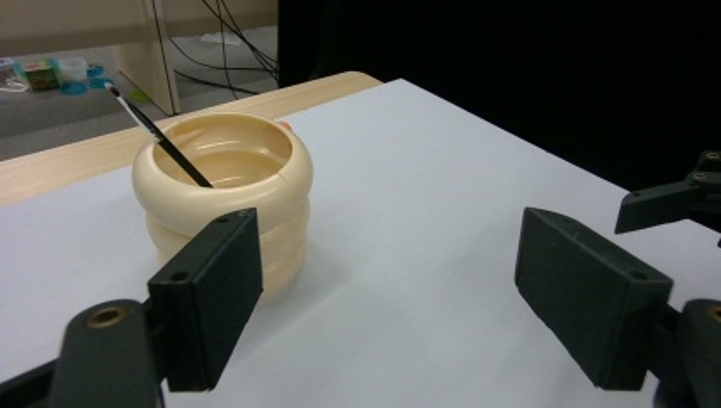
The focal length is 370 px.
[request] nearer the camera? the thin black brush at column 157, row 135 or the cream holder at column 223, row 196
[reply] cream holder
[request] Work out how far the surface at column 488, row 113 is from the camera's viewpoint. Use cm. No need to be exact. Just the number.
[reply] 104
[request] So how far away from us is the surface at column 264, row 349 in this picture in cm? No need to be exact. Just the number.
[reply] 23
